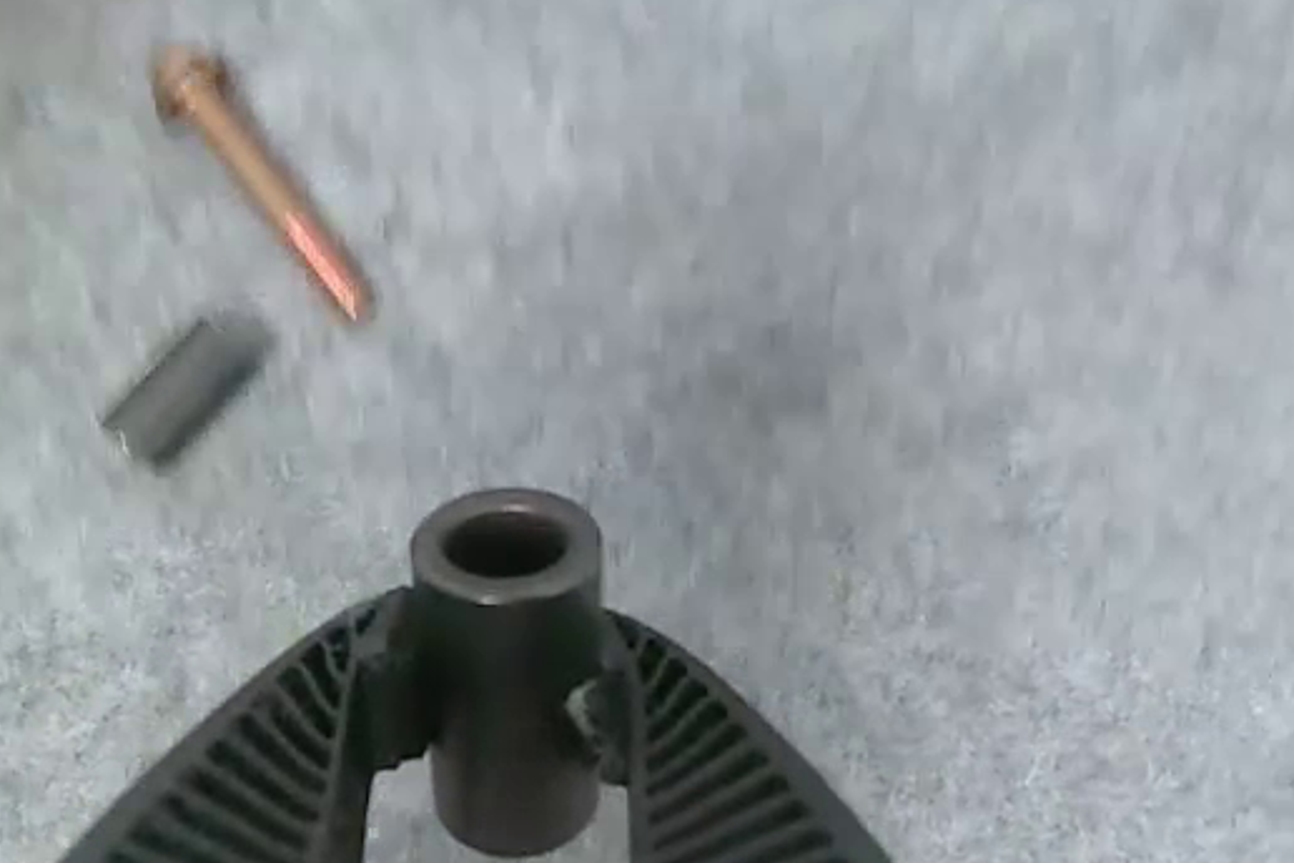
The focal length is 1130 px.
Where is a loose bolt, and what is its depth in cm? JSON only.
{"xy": [259, 184], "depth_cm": 27.0}
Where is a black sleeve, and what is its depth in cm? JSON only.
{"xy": [502, 686], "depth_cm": 11.9}
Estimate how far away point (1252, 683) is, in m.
0.281
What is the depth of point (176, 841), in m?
0.090
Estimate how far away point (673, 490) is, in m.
0.275
